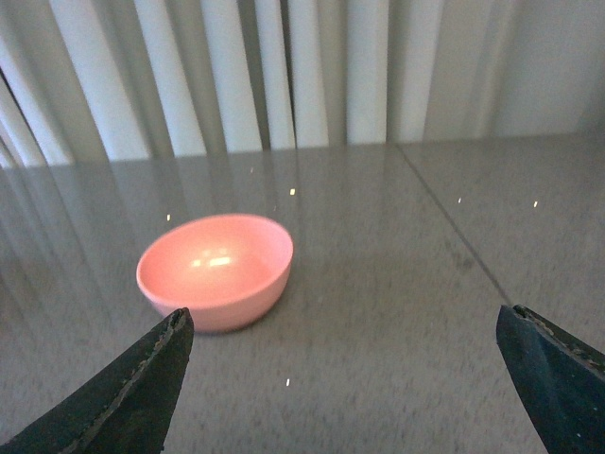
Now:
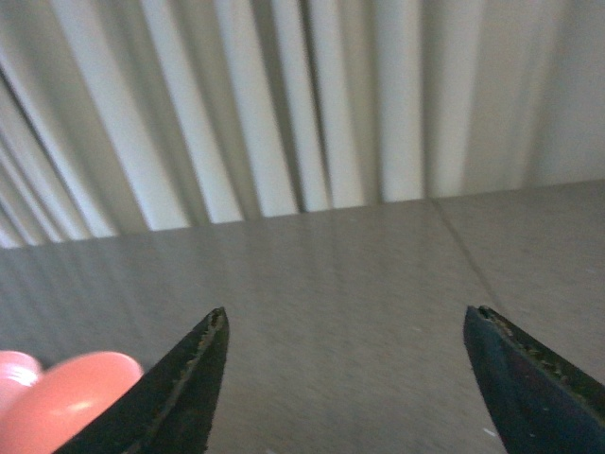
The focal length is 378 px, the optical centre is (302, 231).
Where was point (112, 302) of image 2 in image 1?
[60, 218]
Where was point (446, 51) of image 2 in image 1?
out of view
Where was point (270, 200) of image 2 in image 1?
[236, 138]
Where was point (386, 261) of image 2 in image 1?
[346, 190]
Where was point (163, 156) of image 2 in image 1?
[124, 78]
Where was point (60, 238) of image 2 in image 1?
[9, 163]
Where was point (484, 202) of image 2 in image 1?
[445, 150]
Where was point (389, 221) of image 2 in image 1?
[353, 161]
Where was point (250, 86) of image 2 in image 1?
[220, 5]
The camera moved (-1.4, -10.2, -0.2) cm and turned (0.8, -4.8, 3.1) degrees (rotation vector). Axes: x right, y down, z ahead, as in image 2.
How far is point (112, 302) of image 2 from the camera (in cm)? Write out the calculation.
Match in image 1: (60, 218)
Lens distortion: small
Without the rotation = (60, 218) rotated by (-0.8, 4.8, -3.1) degrees = (102, 235)
Parallax in y = 235 − 302 = -67 px
Pixels from centre = 235 − 231 = 4 px
Depth = (focal length × move down − pixels from centre × move ahead) ÷ parallax = (378 × (-10.2) − 4 × (-0.2)) ÷ (-67) = (-3855.6 − (-0.8)) ÷ (-67) = -3854.8 ÷ (-67) = 57.5 cm
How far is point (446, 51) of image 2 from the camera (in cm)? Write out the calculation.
Match in image 1: out of view, so can't triangulate
Depth by eye ≈ 56.2 cm
